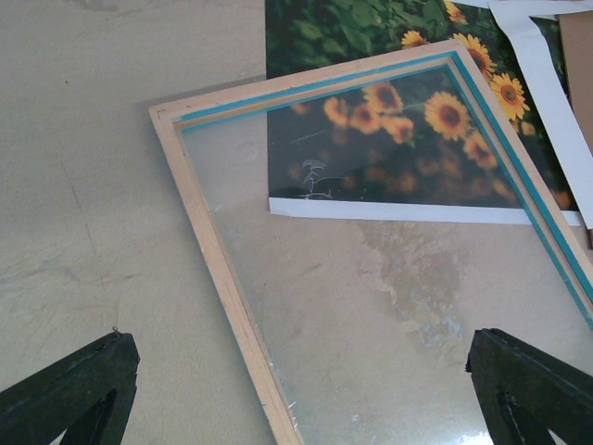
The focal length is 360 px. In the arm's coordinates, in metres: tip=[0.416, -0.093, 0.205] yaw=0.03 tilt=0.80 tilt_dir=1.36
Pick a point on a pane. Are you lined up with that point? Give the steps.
Pane: at (369, 310)
Going straight down, the gripper lands at: (246, 349)
Error right in the image ~ 0.103 m
Error up in the image ~ 0.030 m
Image right, in the arm's axes = (cos(yaw), sin(yaw)) = (cos(0.03), sin(0.03)) = (1.000, 0.030)
Image up, in the arm's axes = (-sin(yaw), cos(yaw)) = (-0.030, 1.000)
Move = error right * image right + error up * image up = 0.103 * (1.000, 0.030) + 0.030 * (-0.030, 1.000) = (0.102, 0.033) m
New position = tip + move = (0.416, -0.093) + (0.102, 0.033) = (0.518, -0.060) m
Distance to move = sqrt(0.102**2 + 0.033**2) = 0.107 m
Lined up (within 0.02 m)? 0.107 >= 0.02, so no
